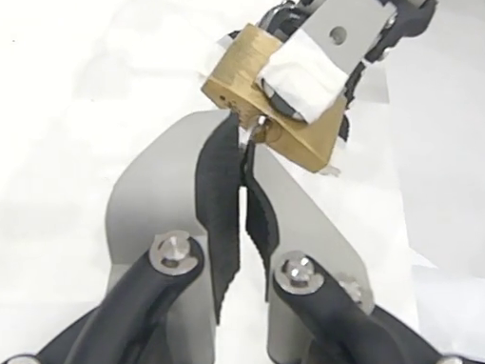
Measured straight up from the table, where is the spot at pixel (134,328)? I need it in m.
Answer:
roughly 0.159 m
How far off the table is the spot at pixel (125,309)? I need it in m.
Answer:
roughly 0.158 m
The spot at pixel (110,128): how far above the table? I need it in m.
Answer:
roughly 0.000 m
